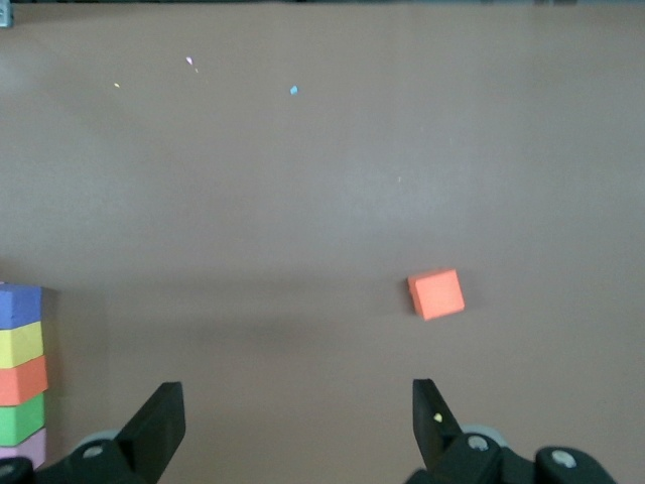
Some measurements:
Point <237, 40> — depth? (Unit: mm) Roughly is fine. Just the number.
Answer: 626
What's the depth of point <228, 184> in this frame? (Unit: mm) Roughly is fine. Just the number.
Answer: 637
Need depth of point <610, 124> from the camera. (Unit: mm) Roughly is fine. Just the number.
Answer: 621
